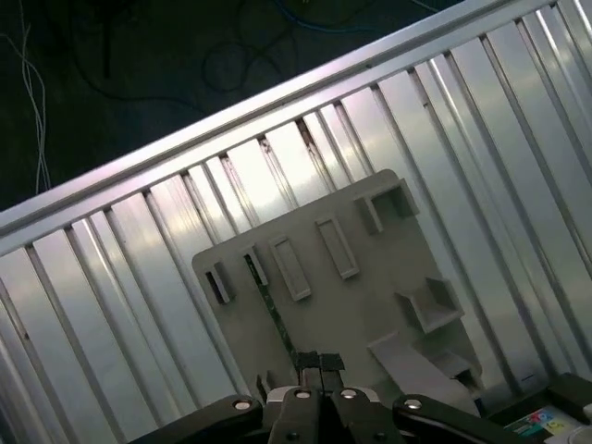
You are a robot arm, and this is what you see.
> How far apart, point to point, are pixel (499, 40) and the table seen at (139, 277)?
I get 16.3 inches.
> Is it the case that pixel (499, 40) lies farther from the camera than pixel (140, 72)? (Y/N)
N
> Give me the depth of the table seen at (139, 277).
Approximately 13.5 inches.
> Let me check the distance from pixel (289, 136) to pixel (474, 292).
Close to 9.1 inches.
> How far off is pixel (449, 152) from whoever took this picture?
About 13.9 inches.
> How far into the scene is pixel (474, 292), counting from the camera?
It's 13.7 inches away.
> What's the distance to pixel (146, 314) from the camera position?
That's 13.4 inches.
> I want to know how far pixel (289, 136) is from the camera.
13.6 inches.
